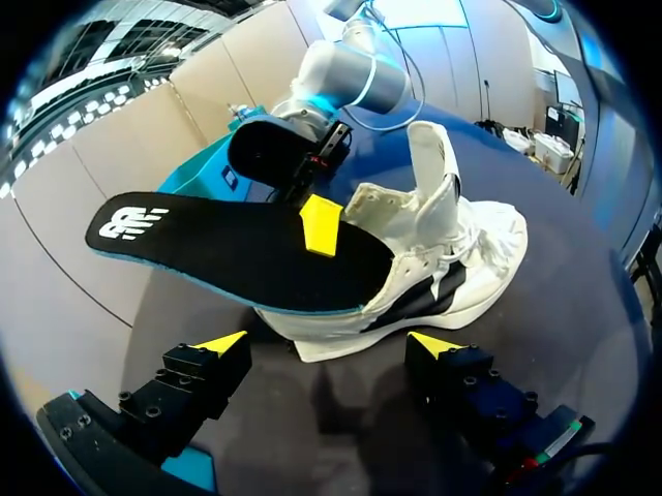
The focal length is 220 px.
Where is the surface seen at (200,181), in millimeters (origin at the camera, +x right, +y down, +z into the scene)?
(-234, -130, 332)

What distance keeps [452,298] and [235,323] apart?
0.856ft

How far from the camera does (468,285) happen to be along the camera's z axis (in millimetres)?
152

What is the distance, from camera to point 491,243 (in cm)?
14.0

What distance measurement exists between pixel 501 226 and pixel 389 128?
1.600 ft

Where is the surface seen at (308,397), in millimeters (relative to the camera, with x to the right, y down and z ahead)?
(-20, 142, 181)

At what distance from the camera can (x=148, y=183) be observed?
1.64m

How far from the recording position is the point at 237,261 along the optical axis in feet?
0.38

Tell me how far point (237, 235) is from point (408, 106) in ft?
2.64

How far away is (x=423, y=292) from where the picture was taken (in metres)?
0.15

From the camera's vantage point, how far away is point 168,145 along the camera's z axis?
1817mm

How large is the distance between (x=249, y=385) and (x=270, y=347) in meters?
0.05

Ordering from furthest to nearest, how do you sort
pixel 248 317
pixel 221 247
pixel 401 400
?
1. pixel 248 317
2. pixel 401 400
3. pixel 221 247

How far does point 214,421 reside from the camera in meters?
0.18

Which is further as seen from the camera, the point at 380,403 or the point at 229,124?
the point at 229,124

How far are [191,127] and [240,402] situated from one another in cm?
305.9

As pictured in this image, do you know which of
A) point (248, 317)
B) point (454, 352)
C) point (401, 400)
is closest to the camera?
point (454, 352)

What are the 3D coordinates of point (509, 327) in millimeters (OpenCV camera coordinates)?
(179, 73, 153)

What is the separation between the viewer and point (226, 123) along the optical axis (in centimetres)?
205.7

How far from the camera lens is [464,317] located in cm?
16.4

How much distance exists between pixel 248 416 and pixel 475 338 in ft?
0.81

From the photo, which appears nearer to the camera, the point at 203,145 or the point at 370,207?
the point at 370,207
